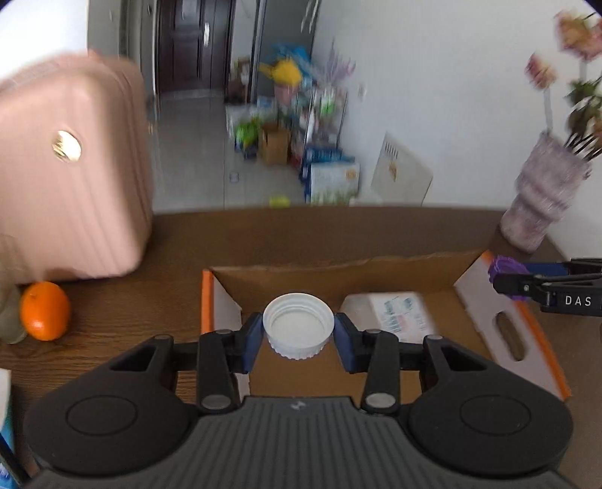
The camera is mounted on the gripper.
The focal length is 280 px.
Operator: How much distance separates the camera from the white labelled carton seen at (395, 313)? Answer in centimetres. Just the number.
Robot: 25.4
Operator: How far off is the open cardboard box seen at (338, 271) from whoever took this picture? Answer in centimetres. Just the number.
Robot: 26.9
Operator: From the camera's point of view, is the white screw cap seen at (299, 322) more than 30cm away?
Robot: nope
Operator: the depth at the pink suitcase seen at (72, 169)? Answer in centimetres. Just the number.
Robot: 17.5
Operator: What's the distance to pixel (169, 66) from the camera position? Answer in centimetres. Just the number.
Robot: 318.8
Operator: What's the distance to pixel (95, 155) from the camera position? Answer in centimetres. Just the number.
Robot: 17.8
